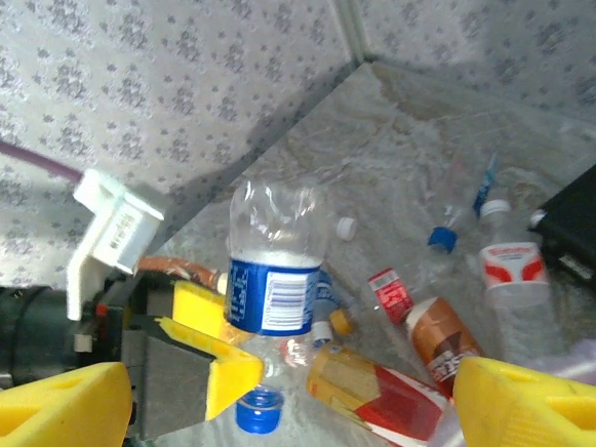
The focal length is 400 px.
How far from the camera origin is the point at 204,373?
0.657ft

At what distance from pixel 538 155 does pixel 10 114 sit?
718mm

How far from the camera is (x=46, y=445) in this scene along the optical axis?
0.06m

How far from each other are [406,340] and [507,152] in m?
0.31

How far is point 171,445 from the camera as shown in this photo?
50.4cm

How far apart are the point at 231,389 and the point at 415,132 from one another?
0.55 m

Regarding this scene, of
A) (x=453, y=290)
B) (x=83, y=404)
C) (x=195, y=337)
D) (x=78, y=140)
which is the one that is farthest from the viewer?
(x=78, y=140)

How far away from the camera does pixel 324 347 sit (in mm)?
449

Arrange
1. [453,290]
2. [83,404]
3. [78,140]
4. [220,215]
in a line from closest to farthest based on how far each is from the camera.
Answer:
[83,404] < [453,290] < [78,140] < [220,215]

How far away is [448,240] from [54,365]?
0.42m

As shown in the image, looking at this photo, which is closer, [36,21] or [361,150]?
[36,21]

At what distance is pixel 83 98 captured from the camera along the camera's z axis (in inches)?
22.71

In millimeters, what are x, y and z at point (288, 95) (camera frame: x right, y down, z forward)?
(-19, -254, 799)

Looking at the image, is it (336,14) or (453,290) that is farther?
(336,14)

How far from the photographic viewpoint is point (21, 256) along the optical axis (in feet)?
2.05

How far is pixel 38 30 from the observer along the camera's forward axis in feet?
1.67

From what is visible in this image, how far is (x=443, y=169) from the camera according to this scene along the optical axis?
0.59 meters

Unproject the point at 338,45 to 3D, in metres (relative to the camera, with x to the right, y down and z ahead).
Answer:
(0.080, -0.359, 0.812)

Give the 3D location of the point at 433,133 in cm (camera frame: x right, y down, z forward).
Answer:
(21.4, -14.2, 63.9)

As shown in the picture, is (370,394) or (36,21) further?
(36,21)

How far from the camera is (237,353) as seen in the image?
0.22 m

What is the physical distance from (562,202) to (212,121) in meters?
0.55

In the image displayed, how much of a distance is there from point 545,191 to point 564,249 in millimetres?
127
